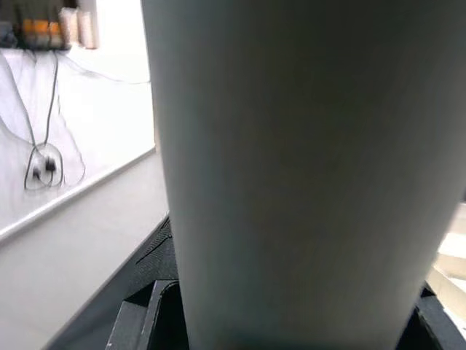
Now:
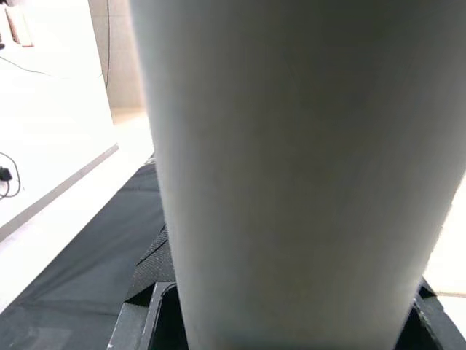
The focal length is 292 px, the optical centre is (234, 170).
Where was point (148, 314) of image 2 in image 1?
moved
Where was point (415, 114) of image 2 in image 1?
out of view
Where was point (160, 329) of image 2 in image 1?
on the gripper
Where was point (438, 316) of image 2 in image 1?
on the gripper
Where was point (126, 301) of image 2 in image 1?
on the gripper
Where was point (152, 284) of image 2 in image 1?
on the gripper
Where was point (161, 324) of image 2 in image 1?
on the gripper
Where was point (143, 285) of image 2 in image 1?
on the gripper
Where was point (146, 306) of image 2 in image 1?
on the gripper
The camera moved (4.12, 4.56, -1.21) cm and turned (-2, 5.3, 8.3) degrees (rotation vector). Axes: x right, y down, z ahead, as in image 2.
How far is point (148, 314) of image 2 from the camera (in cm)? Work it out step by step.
Match in image 1: it moved, so can't triangulate
Depth: about 6.0 cm
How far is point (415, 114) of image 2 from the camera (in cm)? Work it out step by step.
Match in image 1: out of view, so can't triangulate
Depth: about 3.9 cm
